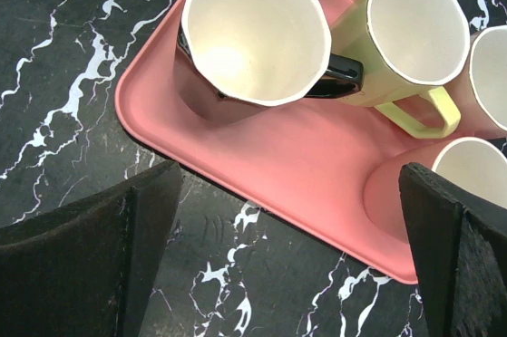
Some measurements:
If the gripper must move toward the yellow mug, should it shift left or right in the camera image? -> right
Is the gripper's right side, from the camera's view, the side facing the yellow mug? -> yes
